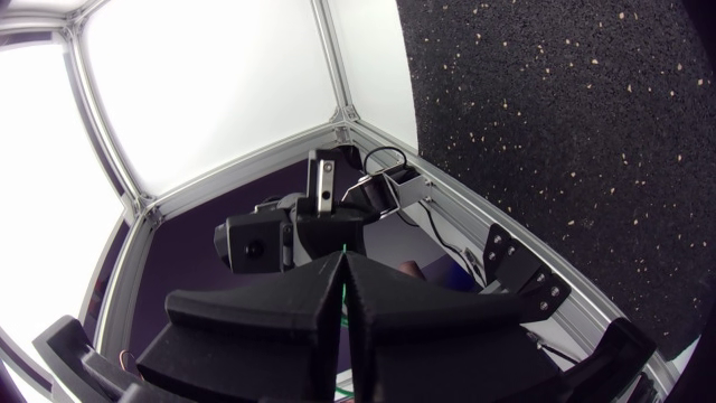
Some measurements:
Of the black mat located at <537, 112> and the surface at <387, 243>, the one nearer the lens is the black mat located at <537, 112>.
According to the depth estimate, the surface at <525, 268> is 25.3 centimeters from the camera.
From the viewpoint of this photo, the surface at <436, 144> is 43.1 centimeters away.
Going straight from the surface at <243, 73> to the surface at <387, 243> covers 141.4 centimeters.
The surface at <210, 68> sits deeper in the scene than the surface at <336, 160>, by 40.8 centimeters.
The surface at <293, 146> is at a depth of 76.4 centimeters.
